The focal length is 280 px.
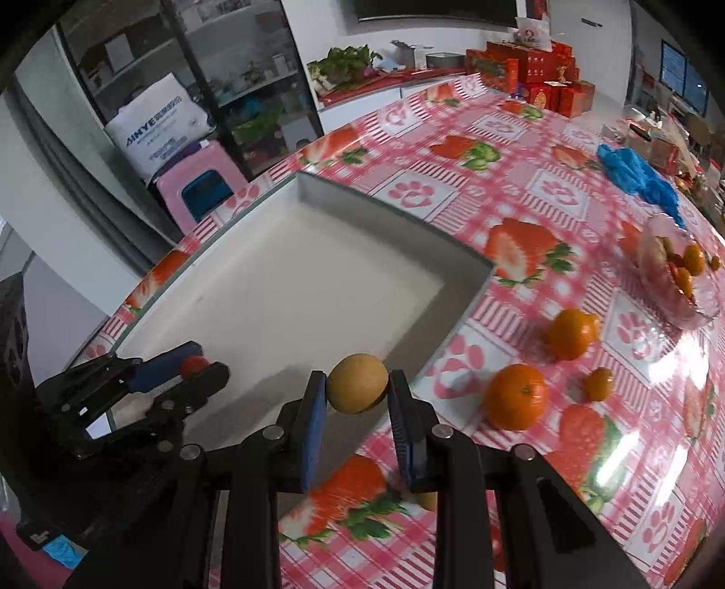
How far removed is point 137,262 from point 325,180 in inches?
40.65

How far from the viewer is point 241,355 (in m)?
0.197

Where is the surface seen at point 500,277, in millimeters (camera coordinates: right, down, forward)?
(112, -25, 194)

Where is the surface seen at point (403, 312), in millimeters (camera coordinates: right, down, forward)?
(33, 2, 191)

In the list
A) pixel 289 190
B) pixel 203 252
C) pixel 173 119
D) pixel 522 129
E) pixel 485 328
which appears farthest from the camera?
pixel 173 119

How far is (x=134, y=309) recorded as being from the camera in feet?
0.720

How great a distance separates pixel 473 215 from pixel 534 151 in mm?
190

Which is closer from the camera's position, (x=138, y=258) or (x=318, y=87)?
(x=138, y=258)

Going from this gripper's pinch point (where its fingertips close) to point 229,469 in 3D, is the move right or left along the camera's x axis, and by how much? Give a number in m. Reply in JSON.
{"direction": "left", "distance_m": 0.038}

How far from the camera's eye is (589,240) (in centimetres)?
19.2

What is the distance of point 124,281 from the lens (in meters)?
0.862

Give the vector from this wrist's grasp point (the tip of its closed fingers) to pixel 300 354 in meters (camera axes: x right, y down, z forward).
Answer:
(-0.039, -0.005, 0.060)

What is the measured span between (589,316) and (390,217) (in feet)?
0.542

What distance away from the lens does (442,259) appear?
191 millimetres

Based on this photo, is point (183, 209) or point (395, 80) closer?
point (183, 209)

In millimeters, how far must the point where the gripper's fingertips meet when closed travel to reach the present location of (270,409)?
78

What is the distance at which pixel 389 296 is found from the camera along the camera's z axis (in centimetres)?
20.0

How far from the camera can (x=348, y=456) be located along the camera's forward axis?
0.485 feet

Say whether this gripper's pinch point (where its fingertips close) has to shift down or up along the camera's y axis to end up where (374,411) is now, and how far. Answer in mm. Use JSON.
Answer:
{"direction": "down", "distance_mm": 24}

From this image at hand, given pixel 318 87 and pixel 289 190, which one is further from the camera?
pixel 318 87

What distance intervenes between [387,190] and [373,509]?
0.905ft

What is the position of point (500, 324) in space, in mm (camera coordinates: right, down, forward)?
(102, 10, 176)

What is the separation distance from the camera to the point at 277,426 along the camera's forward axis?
0.082 m

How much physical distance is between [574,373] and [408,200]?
0.690 ft

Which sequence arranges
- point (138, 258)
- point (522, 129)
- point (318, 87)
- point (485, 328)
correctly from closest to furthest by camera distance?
point (485, 328), point (522, 129), point (138, 258), point (318, 87)

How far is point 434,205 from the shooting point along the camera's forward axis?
0.244m
